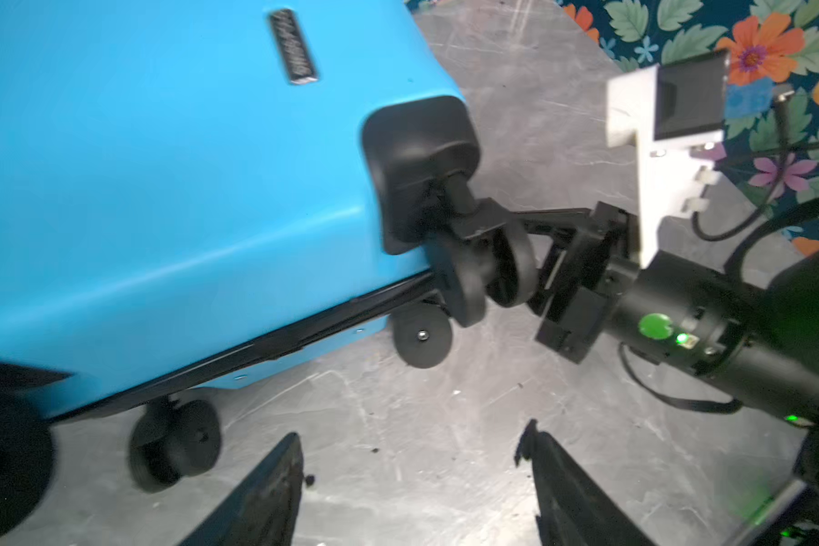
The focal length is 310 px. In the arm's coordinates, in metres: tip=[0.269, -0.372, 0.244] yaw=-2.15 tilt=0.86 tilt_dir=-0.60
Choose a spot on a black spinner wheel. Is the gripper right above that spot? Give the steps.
Black spinner wheel: at (420, 326)
Where the gripper would land: (413, 423)
Error right in the picture ≈ 0.006 m
Error up in the picture ≈ 0.084 m
Picture right, in the arm's axes = (cos(yaw), sin(yaw)) = (cos(-2.15), sin(-2.15)) = (-0.547, -0.837)
Picture up, in the arm's axes = (-sin(yaw), cos(yaw)) = (0.837, -0.547)
Move = error right × picture right + error up × picture up = 0.006 × (-0.547, -0.837) + 0.084 × (0.837, -0.547) = (0.067, -0.051) m
New position = tip + move = (0.269, -0.372) + (0.067, -0.051) = (0.336, -0.423) m
Distance to move = √(0.067² + (-0.051)²) = 0.084 m
Lined up (within 0.02 m)? 0.084 ≥ 0.02, so no
